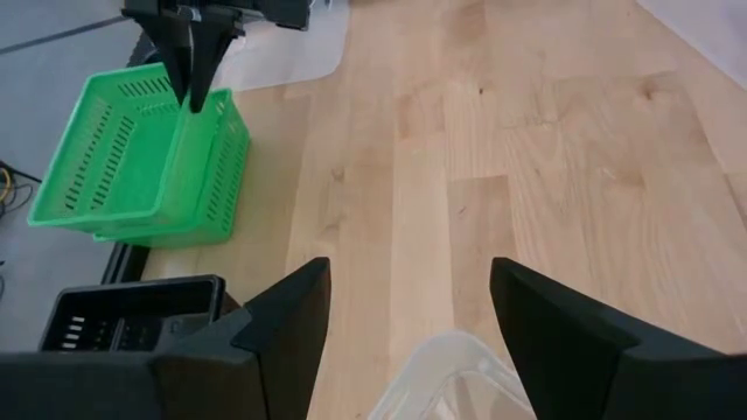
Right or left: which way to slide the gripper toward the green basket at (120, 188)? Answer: I'm going with left.
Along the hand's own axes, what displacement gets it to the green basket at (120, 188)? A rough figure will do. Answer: Go 253 mm to the left, 43 mm down and 243 mm forward.
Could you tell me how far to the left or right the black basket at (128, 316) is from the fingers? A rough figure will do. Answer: About 227 mm to the left.
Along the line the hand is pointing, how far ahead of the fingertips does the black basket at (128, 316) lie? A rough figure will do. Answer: Around 179 mm to go.
